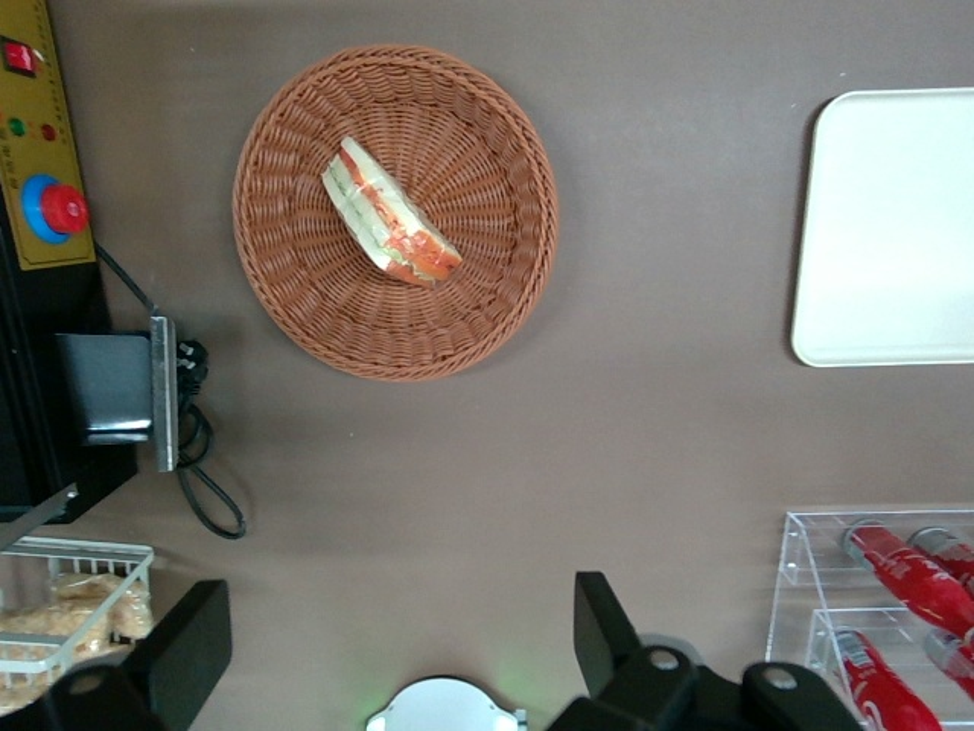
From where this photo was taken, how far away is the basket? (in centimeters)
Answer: About 57.9 cm.
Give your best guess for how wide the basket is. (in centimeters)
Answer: About 29.0 cm.
